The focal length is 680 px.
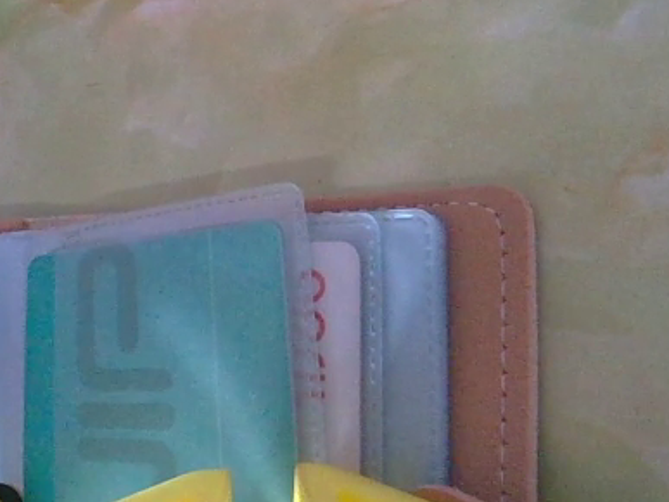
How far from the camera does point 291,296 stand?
0.098m

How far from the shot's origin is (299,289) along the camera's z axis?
0.098 m

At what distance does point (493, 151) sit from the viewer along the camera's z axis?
9.3 centimetres

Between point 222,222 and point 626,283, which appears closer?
point 626,283

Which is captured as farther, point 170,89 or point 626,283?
point 170,89

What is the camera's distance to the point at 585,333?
8.7 cm

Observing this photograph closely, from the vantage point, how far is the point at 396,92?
0.100m

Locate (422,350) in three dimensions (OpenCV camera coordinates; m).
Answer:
(0.011, 0.013, 0.090)

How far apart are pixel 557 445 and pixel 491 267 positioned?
0.92 inches

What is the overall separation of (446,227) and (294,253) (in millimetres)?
22

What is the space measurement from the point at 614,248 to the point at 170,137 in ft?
0.254

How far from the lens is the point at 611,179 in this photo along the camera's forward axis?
8.6 centimetres

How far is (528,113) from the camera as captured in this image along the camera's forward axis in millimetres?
91

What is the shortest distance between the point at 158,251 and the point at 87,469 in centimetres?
4.1

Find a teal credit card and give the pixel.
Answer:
(163, 357)

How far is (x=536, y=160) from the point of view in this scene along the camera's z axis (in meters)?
0.090

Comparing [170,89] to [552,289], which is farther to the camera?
[170,89]

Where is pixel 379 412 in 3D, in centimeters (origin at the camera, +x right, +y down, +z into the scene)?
(0.6, 2.2, 9.2)
